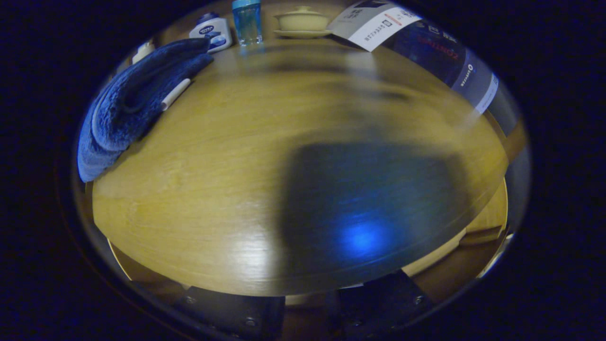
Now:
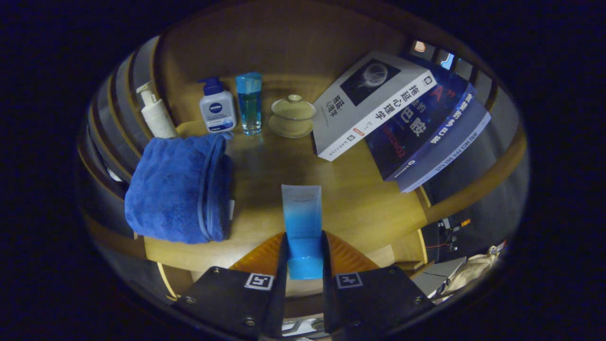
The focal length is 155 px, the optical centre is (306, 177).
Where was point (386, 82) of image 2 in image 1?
out of view
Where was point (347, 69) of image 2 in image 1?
out of view
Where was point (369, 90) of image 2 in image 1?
out of view
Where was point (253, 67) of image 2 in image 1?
out of view
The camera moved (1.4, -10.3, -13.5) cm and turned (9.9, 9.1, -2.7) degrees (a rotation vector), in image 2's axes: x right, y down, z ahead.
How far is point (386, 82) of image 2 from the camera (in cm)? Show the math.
Same point in image 1: out of view, so can't triangulate
Depth ≈ 15.7 cm
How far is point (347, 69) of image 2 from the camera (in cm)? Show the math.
Same point in image 1: out of view, so can't triangulate
Depth ≈ 24.3 cm
